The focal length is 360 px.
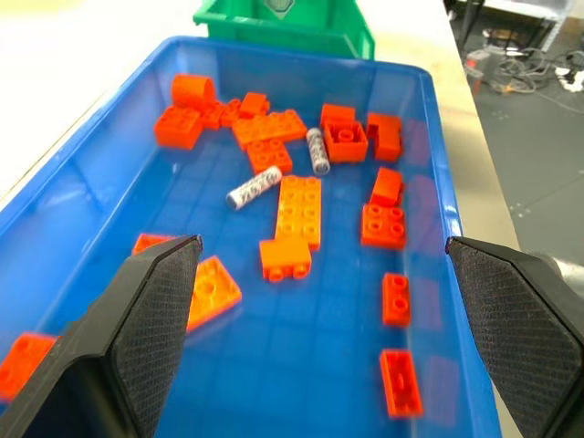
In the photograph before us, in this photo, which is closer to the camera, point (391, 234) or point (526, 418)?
point (526, 418)

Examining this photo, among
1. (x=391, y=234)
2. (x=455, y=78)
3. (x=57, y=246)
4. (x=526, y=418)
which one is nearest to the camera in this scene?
(x=526, y=418)

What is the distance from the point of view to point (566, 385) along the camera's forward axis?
5.7cm

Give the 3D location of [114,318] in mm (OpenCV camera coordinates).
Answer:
(-30, 16, 60)

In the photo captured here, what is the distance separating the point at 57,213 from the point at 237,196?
4.31 inches

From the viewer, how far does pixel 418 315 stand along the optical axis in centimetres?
20.0

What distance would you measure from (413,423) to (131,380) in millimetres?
160

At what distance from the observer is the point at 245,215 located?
0.261m

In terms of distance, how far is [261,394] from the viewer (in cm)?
18.6

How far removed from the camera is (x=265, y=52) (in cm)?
31.4

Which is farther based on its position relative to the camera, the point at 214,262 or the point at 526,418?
the point at 214,262

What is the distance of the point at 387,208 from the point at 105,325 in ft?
0.737

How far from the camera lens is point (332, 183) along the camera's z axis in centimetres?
28.6

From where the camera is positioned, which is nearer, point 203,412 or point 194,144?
point 203,412

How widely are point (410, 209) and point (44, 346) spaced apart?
0.232m

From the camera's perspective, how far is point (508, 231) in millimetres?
270

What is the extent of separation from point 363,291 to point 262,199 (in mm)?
102

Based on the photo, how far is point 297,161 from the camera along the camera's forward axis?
0.300 metres

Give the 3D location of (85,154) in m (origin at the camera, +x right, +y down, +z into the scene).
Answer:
(-0.127, -0.042, 0.220)

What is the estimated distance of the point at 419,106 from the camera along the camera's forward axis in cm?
28.4

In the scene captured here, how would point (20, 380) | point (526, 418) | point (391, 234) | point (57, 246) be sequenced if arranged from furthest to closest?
point (391, 234)
point (57, 246)
point (20, 380)
point (526, 418)

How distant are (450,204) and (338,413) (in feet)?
0.418

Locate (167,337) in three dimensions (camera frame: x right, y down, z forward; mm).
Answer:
(-26, 24, 76)
